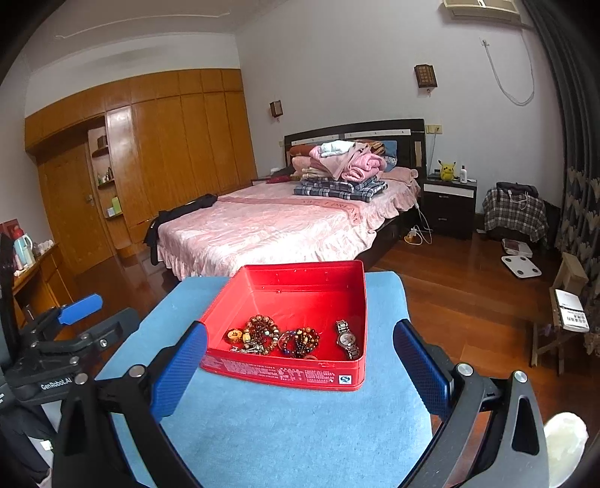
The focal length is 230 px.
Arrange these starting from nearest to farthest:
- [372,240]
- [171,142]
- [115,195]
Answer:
1. [372,240]
2. [115,195]
3. [171,142]

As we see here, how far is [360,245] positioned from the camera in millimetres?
1231

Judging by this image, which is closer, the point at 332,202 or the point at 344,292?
the point at 344,292

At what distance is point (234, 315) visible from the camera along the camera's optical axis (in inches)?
16.49

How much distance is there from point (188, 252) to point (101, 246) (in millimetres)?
2770

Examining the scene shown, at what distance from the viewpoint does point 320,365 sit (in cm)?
23.7

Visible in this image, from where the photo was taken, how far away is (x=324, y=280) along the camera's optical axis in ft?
1.479

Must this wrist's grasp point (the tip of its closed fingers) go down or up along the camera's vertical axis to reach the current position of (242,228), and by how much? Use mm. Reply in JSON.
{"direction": "up", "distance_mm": 171}

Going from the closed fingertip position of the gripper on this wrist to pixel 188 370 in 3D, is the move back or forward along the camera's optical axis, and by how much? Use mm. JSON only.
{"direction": "back", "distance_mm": 47}

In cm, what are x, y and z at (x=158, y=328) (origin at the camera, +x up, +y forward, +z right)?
(-15.7, 41.6, -30.7)

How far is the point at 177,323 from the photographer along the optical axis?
1.403 feet

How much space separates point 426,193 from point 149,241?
7.921ft

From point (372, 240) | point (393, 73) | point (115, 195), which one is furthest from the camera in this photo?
point (115, 195)

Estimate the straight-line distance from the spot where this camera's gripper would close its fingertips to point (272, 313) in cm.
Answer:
31.0

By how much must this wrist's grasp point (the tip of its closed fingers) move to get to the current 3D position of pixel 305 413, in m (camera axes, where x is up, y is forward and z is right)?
(-0.156, 0.106, 0.005)

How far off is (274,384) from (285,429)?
0.228ft

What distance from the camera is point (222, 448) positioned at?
0.634ft

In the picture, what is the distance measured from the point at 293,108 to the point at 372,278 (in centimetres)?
302.5

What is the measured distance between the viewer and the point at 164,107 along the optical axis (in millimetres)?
2345

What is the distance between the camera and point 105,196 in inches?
87.45

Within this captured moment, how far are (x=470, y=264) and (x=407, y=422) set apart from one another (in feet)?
5.012

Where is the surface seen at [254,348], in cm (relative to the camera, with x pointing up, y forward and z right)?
(-14.3, 33.5, -7.1)

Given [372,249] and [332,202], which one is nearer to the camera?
[332,202]

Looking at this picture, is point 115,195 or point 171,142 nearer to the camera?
point 115,195

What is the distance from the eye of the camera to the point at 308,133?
8.831ft

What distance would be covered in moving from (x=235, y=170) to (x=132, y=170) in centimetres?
167.0

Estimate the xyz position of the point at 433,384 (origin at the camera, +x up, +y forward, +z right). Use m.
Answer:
(-0.047, 0.064, 0.049)
